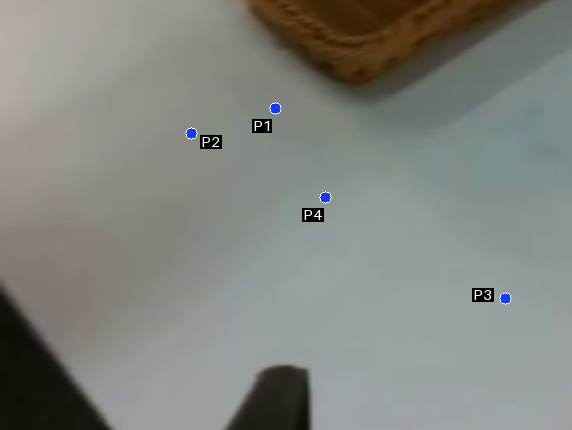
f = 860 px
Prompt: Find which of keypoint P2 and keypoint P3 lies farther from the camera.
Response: Keypoint P2

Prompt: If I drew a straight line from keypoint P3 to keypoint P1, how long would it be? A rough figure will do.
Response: About 20 cm

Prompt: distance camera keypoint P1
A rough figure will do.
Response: About 57 cm

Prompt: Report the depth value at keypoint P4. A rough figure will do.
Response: About 51 cm

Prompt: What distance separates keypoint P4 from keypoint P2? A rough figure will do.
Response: About 10 cm

